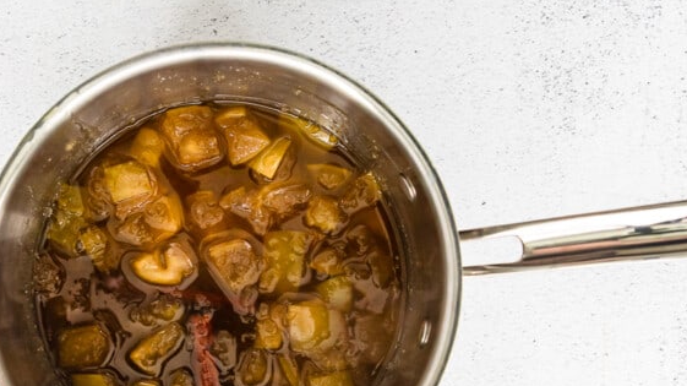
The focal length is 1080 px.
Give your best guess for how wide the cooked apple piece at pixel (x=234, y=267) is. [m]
approx. 0.017 m
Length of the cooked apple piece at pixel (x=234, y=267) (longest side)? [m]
approx. 0.028 m
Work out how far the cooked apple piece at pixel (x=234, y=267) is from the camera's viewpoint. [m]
approx. 0.362 m
